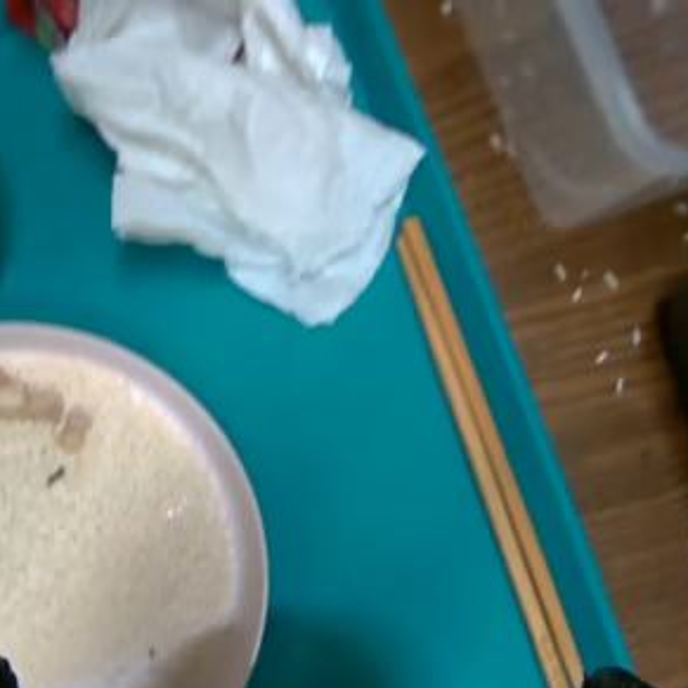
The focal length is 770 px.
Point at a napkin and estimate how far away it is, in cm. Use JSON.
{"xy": [261, 178], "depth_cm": 28.0}
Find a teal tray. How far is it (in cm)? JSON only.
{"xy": [398, 658], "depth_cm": 30.2}
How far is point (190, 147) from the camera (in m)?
0.274
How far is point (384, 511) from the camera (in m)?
0.306
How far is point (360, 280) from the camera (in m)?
0.304
